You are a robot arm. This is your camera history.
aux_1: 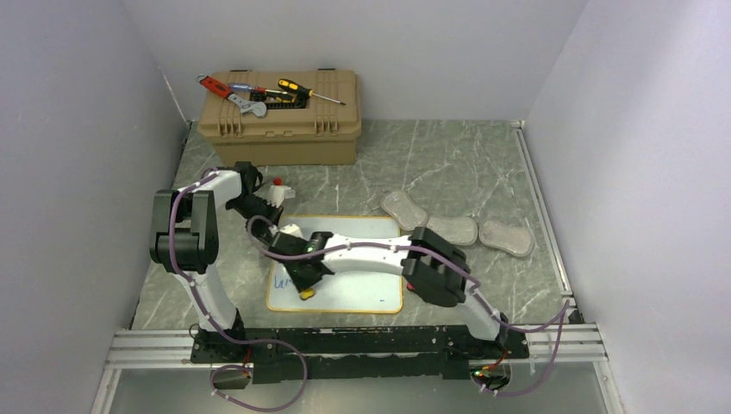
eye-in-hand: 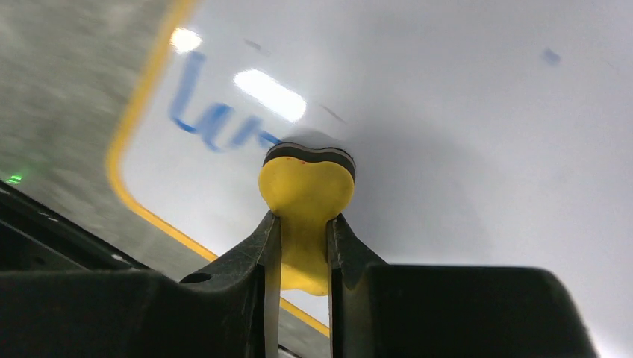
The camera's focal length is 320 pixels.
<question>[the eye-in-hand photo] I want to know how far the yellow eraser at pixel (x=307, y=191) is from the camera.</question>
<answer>Its depth is about 124 millimetres.</answer>
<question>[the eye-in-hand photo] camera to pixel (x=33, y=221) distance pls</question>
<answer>The depth is 184 millimetres.</answer>
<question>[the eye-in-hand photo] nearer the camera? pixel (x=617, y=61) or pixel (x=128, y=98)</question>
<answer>That would be pixel (x=617, y=61).</answer>
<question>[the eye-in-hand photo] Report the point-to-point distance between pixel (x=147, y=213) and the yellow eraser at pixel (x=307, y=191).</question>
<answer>About 99 millimetres, straight-line.</answer>
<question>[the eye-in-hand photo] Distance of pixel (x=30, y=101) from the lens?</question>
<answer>Roughly 151 millimetres.</answer>
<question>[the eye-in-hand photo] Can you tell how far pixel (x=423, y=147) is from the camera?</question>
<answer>131 millimetres.</answer>
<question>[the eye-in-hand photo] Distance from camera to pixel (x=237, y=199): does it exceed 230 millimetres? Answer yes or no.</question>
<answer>no</answer>
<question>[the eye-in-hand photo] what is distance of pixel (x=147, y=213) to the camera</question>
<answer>I'd estimate 170 millimetres.</answer>
